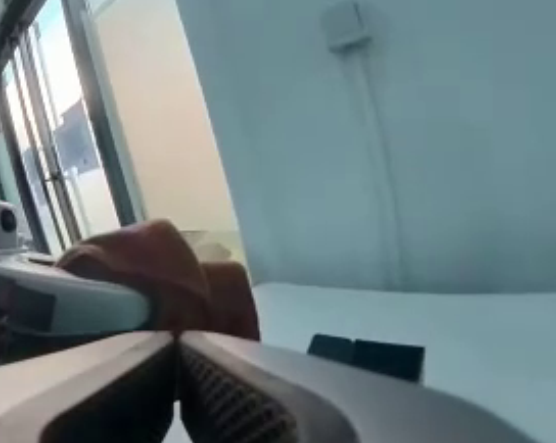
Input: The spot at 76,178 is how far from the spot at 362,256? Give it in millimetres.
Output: ~1686 millimetres
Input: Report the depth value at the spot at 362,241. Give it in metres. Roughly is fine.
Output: Depth: 0.69 metres.
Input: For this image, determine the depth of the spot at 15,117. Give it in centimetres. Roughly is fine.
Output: Estimated at 179 centimetres.
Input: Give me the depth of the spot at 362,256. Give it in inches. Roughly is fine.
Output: Looks like 27 inches.
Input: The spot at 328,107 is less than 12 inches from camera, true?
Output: no
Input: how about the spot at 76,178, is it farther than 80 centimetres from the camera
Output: yes
